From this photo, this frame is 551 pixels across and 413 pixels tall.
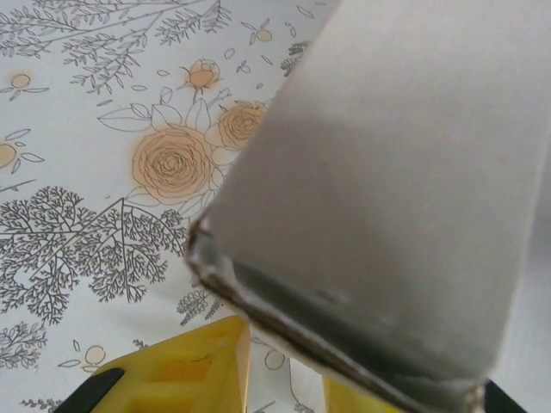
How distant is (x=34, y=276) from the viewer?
0.462 feet

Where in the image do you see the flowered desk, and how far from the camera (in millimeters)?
(86, 129), 165 millimeters

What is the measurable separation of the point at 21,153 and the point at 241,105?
109 millimetres

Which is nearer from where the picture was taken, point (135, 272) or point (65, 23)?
point (135, 272)

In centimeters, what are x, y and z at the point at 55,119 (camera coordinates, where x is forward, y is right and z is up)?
(16.5, -11.1, 4.4)

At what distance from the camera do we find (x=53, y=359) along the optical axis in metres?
0.132

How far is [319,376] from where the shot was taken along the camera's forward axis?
144 millimetres

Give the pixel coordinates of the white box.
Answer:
[387,172]

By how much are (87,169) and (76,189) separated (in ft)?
0.036

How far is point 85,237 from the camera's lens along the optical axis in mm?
149

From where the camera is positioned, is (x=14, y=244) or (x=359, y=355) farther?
(x=14, y=244)

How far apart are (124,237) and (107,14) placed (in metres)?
0.133

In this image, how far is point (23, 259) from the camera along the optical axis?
14.2 cm

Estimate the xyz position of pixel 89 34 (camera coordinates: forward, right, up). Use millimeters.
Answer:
(184, -104, 95)

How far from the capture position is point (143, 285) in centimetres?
14.6

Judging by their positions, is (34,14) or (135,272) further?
(34,14)

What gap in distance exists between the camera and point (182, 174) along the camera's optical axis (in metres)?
0.165

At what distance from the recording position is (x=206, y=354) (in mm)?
71

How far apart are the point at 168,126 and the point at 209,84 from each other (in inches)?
1.35
